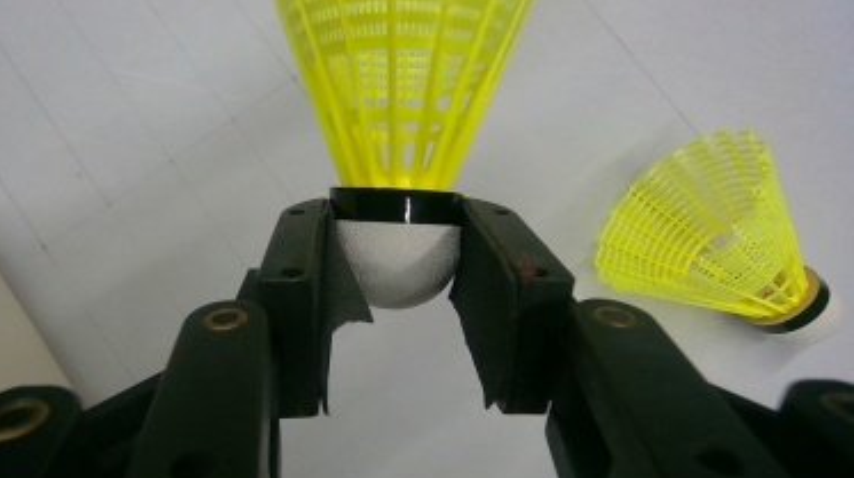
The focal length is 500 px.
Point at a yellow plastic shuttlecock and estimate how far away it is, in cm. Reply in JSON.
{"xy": [697, 243], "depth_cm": 19.2}
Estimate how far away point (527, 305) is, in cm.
8.0
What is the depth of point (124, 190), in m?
0.198
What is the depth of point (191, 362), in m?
0.068
